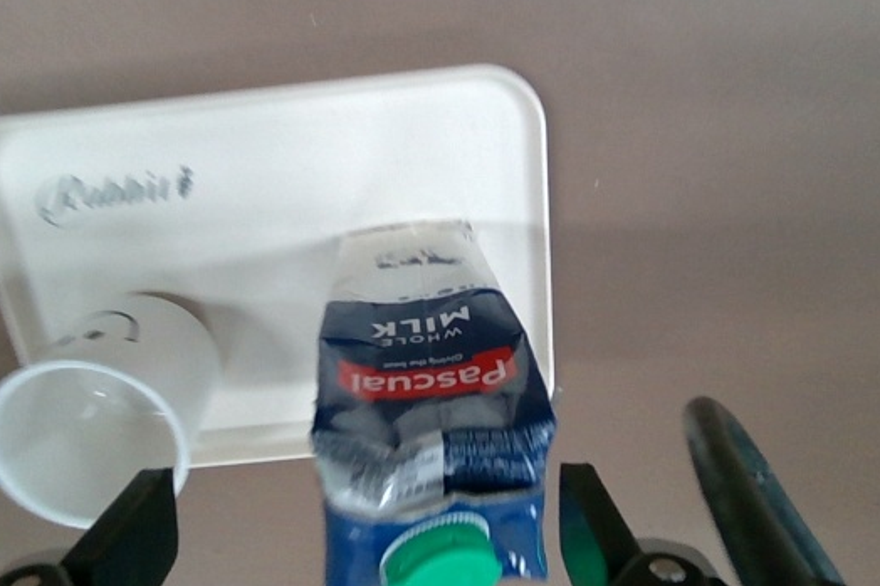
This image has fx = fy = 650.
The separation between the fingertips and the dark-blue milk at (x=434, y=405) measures 3 cm.
